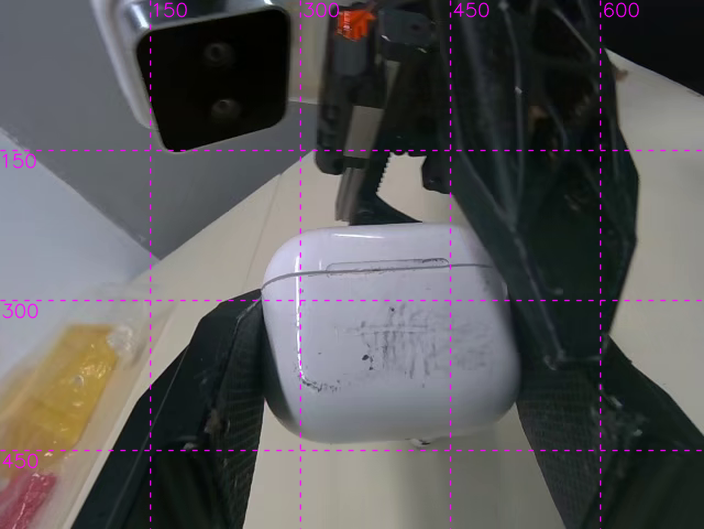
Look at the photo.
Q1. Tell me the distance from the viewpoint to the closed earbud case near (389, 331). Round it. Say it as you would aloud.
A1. Eight centimetres

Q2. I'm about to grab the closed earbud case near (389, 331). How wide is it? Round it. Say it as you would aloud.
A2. Five centimetres

